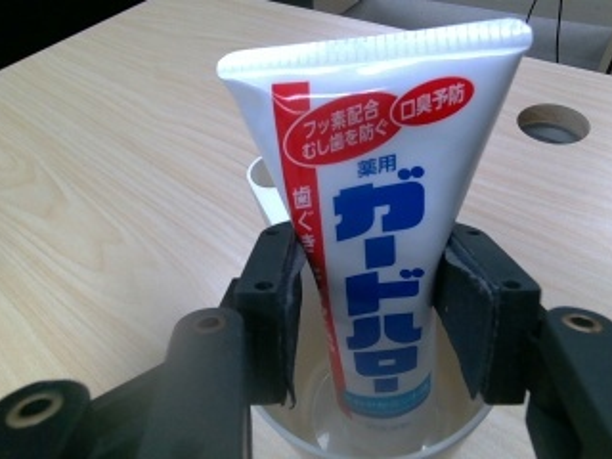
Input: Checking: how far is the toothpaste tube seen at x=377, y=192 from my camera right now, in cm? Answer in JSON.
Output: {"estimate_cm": 7.8}
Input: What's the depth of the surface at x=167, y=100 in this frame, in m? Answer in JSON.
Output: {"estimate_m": 0.402}
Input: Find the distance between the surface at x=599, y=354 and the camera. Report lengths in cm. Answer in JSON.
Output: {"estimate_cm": 5.8}
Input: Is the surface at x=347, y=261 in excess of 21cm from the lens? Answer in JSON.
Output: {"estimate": false}
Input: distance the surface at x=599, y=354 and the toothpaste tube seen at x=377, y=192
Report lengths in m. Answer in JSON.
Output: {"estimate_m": 0.044}
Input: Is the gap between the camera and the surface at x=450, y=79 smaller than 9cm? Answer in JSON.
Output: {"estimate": true}
